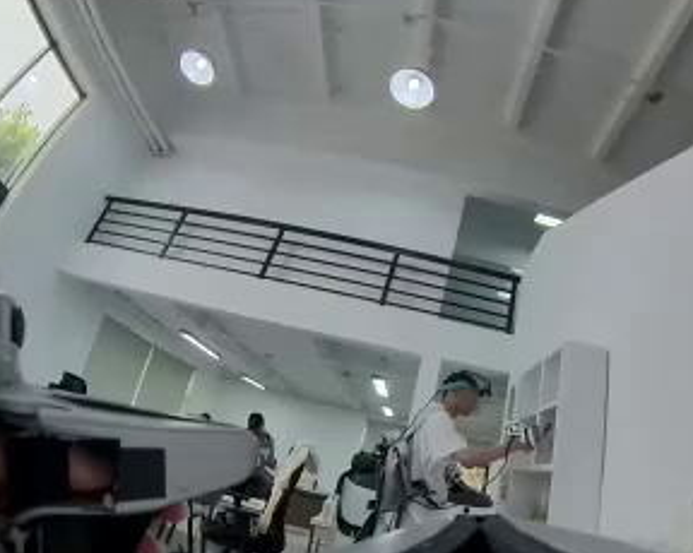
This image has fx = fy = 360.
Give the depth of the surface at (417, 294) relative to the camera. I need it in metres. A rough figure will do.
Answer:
4.06 metres.
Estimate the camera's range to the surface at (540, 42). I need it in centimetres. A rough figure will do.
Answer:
344 centimetres.
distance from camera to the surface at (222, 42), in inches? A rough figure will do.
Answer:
195 inches.
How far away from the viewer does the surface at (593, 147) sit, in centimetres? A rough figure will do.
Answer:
424 centimetres.
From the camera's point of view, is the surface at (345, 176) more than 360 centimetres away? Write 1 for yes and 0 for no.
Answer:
1
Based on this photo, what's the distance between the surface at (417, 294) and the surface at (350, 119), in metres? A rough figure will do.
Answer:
2.93 metres.
